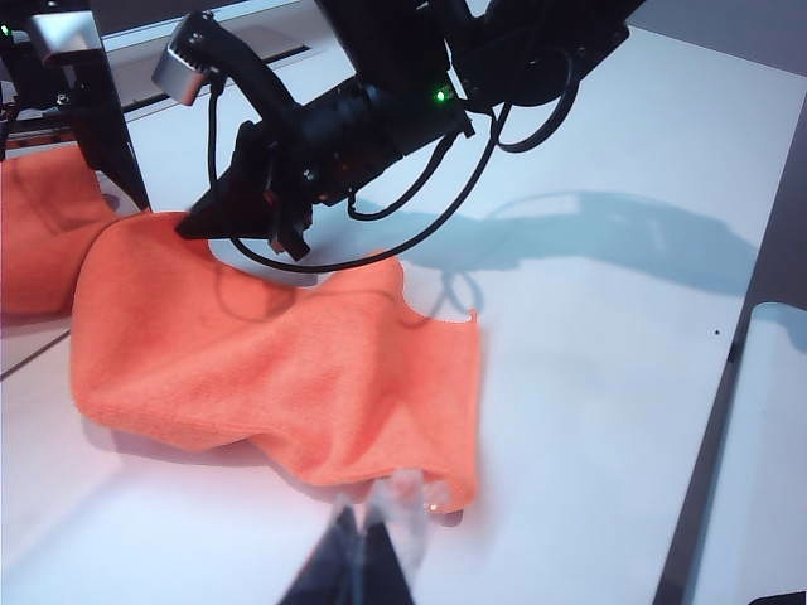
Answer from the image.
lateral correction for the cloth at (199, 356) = left
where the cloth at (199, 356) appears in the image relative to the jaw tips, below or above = above
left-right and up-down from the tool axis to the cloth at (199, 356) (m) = 0.102 left / 0.087 down
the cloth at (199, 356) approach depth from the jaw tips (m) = 0.179
